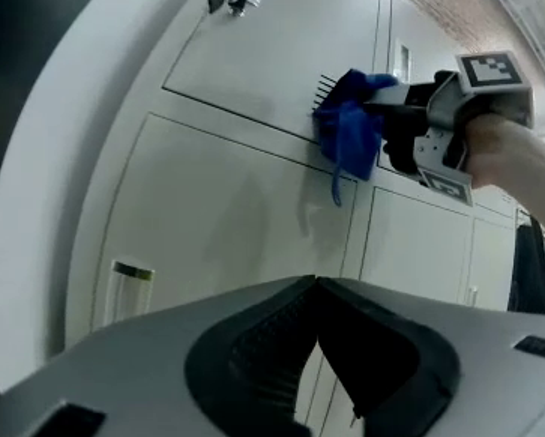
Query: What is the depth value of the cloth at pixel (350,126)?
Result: 8.6 inches
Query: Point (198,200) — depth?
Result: 9.0 inches
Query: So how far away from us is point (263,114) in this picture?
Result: 9.4 inches
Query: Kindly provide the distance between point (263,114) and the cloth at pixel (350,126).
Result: 3.9 inches
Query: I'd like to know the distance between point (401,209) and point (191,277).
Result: 11.1 inches
